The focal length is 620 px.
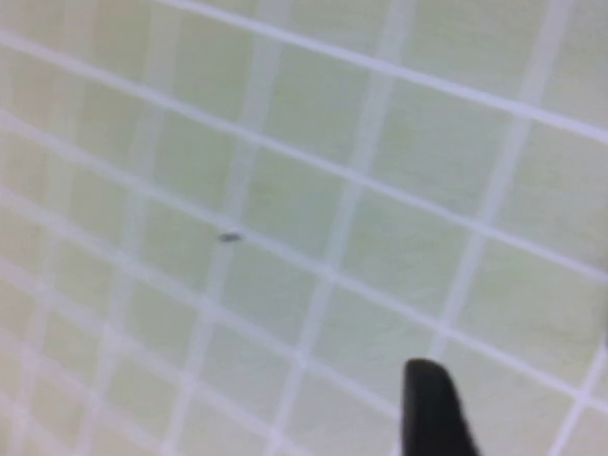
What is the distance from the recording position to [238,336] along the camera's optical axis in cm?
25.7

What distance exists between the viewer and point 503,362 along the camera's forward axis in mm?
213

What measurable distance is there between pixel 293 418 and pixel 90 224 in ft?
0.410

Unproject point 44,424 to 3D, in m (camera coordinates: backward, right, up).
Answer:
(-0.314, -0.132, -0.100)

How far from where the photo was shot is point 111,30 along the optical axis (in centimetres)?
26.6

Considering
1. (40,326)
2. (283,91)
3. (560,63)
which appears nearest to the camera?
(560,63)

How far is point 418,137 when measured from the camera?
0.696 feet

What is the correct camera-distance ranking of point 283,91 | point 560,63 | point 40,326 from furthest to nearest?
1. point 40,326
2. point 283,91
3. point 560,63

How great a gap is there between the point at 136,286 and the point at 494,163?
0.529ft

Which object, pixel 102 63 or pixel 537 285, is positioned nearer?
pixel 537 285

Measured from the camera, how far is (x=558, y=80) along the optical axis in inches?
7.51

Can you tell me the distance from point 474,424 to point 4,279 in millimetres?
232

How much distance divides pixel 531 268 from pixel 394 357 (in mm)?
59

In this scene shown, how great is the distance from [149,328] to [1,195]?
103 millimetres

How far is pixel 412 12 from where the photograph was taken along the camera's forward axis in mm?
206

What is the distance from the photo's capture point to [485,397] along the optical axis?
0.714 feet

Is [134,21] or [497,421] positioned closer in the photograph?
[497,421]

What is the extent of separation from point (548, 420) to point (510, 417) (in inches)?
0.47

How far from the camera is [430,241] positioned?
217mm

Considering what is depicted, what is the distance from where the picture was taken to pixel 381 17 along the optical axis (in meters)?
0.211

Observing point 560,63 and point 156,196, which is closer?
point 560,63

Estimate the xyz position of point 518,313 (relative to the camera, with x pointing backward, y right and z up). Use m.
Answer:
(-0.208, 0.071, -0.028)

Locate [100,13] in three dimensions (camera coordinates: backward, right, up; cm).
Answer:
(-26.7, -8.8, 9.2)
